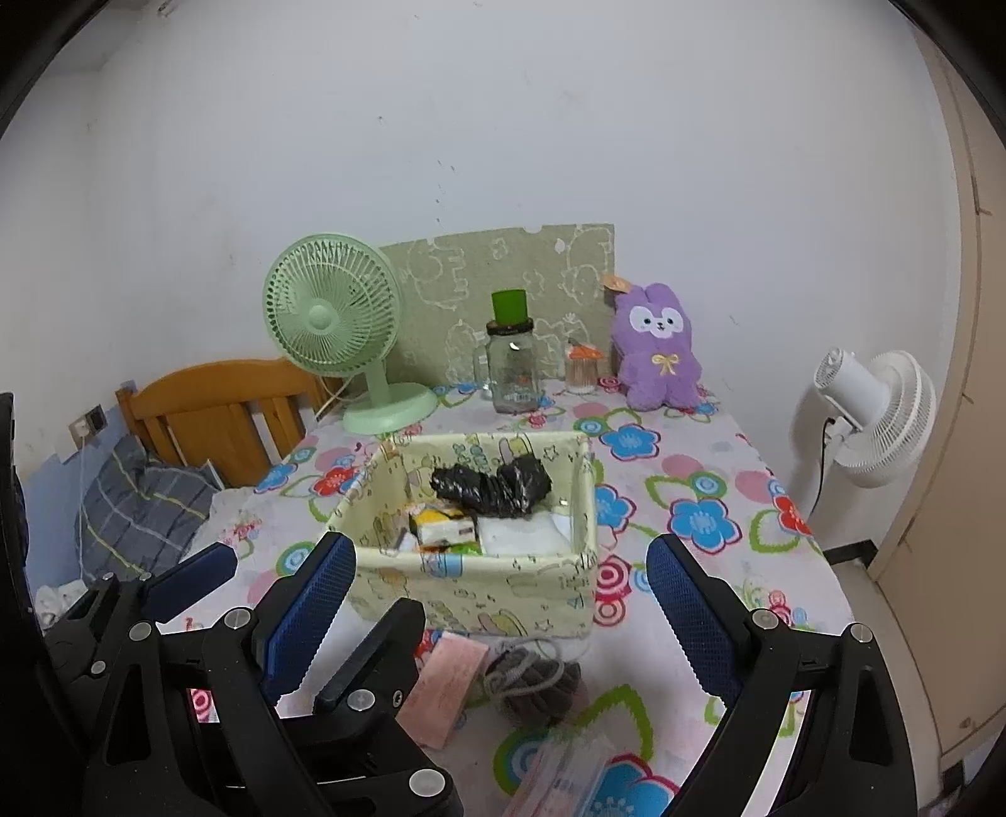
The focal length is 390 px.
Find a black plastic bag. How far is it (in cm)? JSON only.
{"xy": [508, 494], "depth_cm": 33.1}
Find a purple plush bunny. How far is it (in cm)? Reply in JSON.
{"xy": [651, 330], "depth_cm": 55.4}
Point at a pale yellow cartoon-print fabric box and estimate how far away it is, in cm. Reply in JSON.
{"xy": [469, 594], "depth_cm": 24.4}
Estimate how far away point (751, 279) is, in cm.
57.5
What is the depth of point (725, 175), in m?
0.488
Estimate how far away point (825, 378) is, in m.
0.518
